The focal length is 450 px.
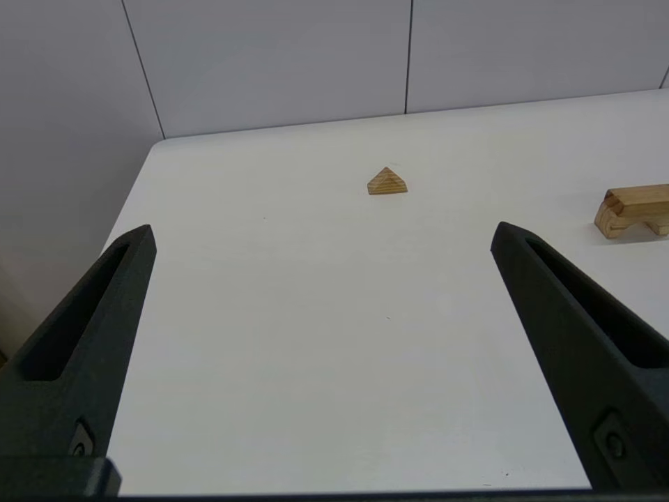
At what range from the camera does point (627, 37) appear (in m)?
0.692

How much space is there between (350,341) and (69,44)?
1.926 feet

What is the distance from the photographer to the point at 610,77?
0.729 m

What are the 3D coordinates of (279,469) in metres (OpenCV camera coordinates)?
(-0.039, 0.153, 0.310)

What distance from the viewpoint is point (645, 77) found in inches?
28.92

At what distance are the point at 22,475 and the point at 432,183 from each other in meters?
0.560

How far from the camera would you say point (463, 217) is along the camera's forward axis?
52.2cm

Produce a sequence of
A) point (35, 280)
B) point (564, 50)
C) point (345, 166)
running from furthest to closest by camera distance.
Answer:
point (35, 280) → point (564, 50) → point (345, 166)

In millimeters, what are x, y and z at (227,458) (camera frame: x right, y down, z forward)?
(-78, 150, 317)

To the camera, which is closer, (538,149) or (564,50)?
(538,149)

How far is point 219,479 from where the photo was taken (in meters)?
0.305

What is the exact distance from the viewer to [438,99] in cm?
72.4

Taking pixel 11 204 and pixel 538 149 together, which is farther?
pixel 11 204

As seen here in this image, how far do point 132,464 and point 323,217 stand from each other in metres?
0.320

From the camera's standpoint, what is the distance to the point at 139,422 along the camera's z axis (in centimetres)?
33.8

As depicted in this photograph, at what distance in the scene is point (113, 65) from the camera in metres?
0.639

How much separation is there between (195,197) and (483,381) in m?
0.406

